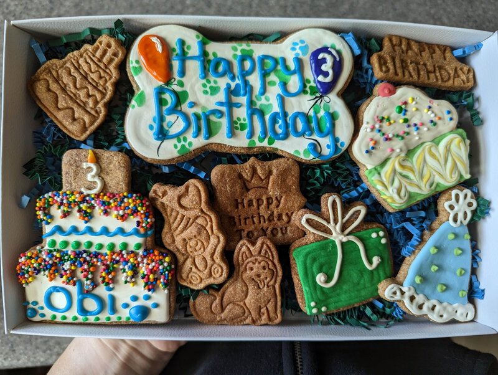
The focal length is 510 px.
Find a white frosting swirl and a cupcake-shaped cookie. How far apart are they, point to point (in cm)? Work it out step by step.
White frosting swirl: pixel (398, 127), depth ~ 34.1 cm
Cupcake-shaped cookie: pixel (408, 146), depth ~ 34.5 cm
Difference in the image plane ~ 1.5 cm
Depth difference = 34.5 - 34.1 = 0.4 cm
Distance = sqrt(difference in the image plane**2 + depth difference**2) = sqrt(1.5**2 + 0.4**2) = 1.6 cm
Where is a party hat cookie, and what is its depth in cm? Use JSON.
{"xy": [438, 265], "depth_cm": 34.8}
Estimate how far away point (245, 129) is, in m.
0.34
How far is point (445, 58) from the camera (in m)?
0.35
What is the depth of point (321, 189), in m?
0.35
